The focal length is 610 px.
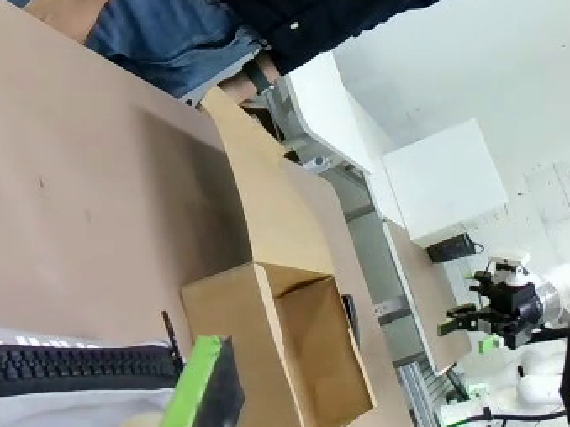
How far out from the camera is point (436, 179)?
2346 millimetres

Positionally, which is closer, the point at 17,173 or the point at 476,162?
the point at 17,173

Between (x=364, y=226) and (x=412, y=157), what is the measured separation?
0.984 m

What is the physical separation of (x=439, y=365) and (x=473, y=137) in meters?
0.898

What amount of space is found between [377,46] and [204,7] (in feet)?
7.106

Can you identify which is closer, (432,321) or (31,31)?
(31,31)

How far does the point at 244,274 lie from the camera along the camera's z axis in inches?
22.51

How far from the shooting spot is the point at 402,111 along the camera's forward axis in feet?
11.194

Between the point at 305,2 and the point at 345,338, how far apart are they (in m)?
0.429

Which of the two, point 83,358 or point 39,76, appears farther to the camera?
point 39,76

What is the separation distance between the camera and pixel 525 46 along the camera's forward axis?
9.869 ft

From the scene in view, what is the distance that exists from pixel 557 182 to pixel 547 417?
1722mm

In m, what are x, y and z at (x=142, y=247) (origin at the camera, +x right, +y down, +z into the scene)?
(-0.135, 0.034, 0.566)

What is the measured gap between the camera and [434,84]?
3196 mm

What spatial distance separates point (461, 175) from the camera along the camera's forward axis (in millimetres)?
2303

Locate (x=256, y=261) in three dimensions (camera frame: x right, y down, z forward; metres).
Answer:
(-0.027, 0.045, 0.576)

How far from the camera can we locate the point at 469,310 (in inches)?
39.05

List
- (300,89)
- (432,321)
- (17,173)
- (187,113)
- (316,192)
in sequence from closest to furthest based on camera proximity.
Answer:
(17,173) < (187,113) < (316,192) < (300,89) < (432,321)

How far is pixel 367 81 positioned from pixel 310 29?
2324 mm

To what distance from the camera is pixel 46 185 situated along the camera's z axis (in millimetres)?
468

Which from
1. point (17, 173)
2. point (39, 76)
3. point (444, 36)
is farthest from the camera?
point (444, 36)

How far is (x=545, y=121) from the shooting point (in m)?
3.217

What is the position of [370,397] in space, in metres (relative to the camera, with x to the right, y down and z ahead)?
(0.102, 0.230, 0.732)
